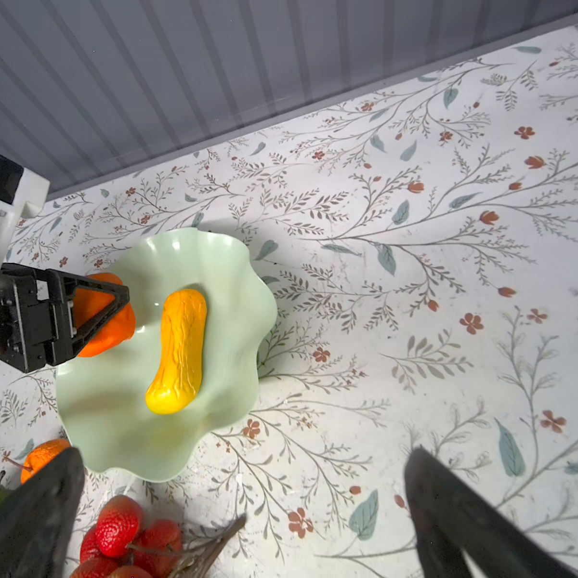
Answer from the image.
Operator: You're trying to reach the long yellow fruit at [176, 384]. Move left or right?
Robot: Should be left.
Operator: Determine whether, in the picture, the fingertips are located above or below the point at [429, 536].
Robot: In the picture, the fingertips are above the point at [429, 536].
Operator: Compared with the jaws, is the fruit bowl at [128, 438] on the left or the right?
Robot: Left, judging by the image.
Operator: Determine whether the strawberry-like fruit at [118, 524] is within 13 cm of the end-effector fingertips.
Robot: No
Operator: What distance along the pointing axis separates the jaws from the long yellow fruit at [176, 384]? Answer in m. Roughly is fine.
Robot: About 0.16 m.
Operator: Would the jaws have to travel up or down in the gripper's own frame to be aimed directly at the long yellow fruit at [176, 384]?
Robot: You'd move down.
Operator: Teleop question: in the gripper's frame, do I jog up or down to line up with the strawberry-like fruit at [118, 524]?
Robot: Move down.
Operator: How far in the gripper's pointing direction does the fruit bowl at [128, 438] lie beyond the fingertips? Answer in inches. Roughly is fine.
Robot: 6 in.
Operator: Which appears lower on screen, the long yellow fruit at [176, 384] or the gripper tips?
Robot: The gripper tips are lower in the photo.
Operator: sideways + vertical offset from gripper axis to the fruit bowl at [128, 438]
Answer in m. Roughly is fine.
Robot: Go 0.10 m to the left and 0.16 m down.
